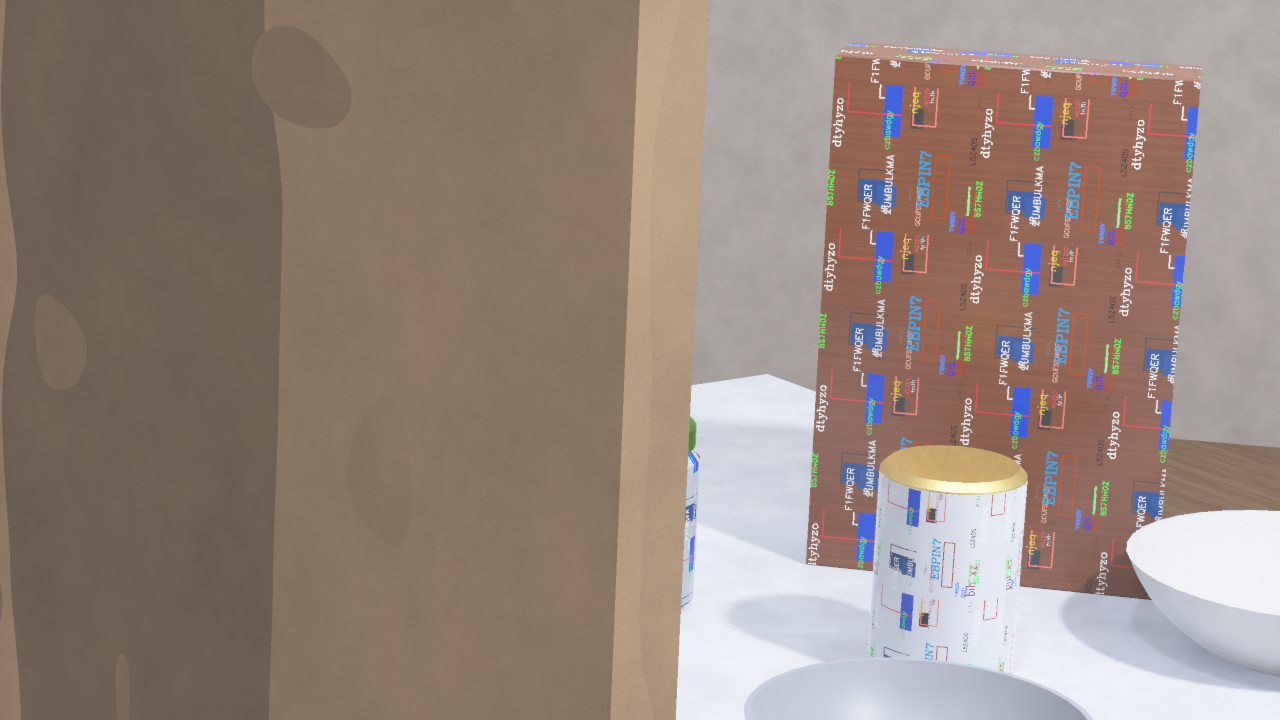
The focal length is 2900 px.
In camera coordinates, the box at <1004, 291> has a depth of 158 cm.
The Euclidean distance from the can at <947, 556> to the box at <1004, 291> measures 21 cm.
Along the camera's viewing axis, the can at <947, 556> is 143 cm out.
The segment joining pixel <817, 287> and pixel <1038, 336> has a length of 283 cm.
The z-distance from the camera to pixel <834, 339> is 160 cm.
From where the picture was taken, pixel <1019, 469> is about 145 cm away.
